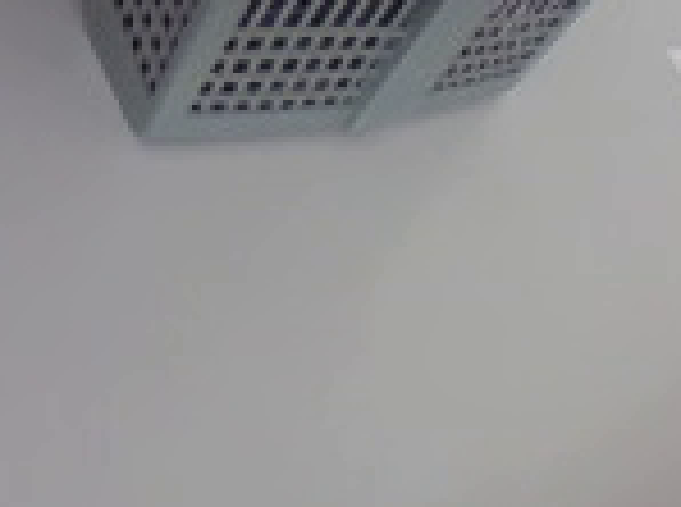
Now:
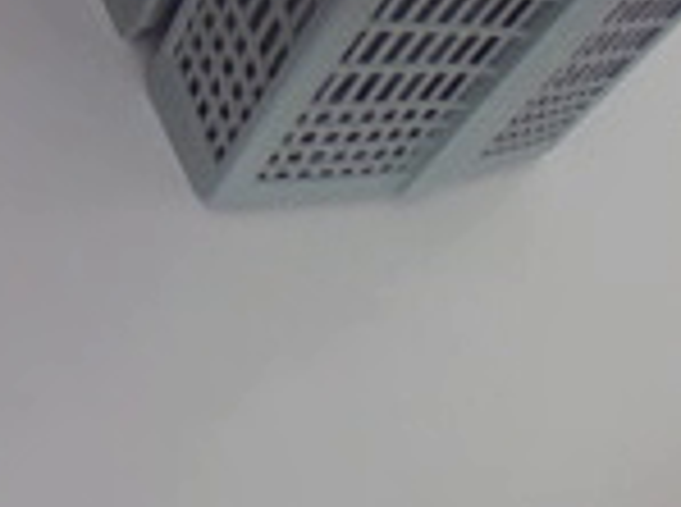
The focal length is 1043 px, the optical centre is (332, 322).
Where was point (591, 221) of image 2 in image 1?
[556, 159]
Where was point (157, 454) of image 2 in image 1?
[87, 393]
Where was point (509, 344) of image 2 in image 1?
[465, 282]
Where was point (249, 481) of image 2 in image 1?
[183, 421]
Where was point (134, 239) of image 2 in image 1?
[69, 177]
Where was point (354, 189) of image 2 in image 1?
[299, 124]
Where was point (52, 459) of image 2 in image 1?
out of view
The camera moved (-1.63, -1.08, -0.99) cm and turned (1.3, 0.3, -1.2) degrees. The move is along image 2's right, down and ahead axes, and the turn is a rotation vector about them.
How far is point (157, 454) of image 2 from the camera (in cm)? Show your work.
Match in image 1: (87, 393)
Lens distortion: small
Without the rotation = (87, 393) rotated by (-1.3, -0.3, 1.2) degrees = (79, 412)
Shift in x = 79 - 157 = -78 px
Pixels from centre = 79 - 332 = -253 px
Depth = (focal length · move right - pixels from centre · move ahead) / shift = (1043 · (-1.63) - (-253) · (-0.99)) / (-78) = (-1700.09 - 250.47) / (-78) = -1950.56 / (-78) = 25.0 cm
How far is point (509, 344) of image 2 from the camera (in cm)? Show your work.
Match in image 1: (465, 282)
Lens distortion: small
Without the rotation = (465, 282) rotated by (-1.3, -0.3, 1.2) degrees = (460, 308)
Shift in x = 460 - 509 = -49 px
Pixels from centre = 460 - 332 = 128 px
Depth = (focal length · move right - pixels from centre · move ahead) / shift = (1043 · (-1.63) - 128 · (-0.99)) / (-49) = (-1700.09 - (-126.72)) / (-49) = -1573.37 / (-49) = 32.1 cm
